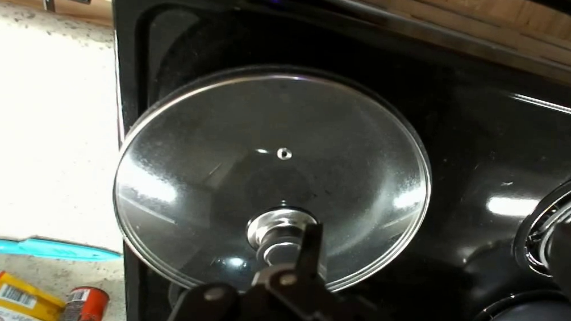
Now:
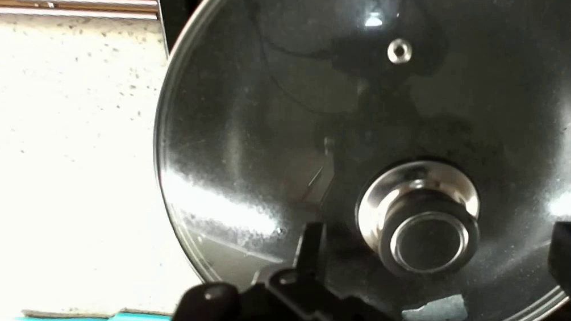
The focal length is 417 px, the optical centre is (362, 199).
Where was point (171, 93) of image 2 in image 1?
[133, 145]
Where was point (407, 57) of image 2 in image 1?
[288, 157]
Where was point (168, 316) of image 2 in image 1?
[76, 245]
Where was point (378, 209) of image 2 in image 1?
[260, 231]
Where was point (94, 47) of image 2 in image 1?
[37, 40]
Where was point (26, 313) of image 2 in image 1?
out of view
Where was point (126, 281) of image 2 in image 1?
[40, 215]
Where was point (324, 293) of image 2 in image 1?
on the gripper
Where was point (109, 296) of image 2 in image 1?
[21, 224]
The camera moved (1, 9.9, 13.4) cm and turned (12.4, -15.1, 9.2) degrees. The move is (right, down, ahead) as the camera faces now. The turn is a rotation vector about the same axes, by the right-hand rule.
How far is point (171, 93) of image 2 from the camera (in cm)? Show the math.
In image 1: (133, 145)
Lens distortion: small
Corrected for the turn = (133, 145) rotated by (-12.4, 15.1, -9.2) degrees = (262, 262)
Disparity in y = 262 - 93 = 169 px
Pixels from centre = 262 - 199 = 63 px
Depth = (focal length · move down - pixels from centre · move ahead) / disparity = (417 · 9.9 - 63 · 13.4) / 169 = (4128.3 - 844.2) / 169 = 3284.1 / 169 = 19.4 cm
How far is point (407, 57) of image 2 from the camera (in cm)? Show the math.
In image 1: (288, 157)
Lens distortion: small
Corrected for the turn = (288, 157) rotated by (-12.4, 15.1, -9.2) degrees = (400, 251)
Disparity in y = 251 - 57 = 194 px
Pixels from centre = 251 - 199 = 52 px
Depth = (focal length · move down - pixels from centre · move ahead) / disparity = (417 · 9.9 - 52 · 13.4) / 194 = (4128.3 - 696.8) / 194 = 3431.5 / 194 = 17.7 cm
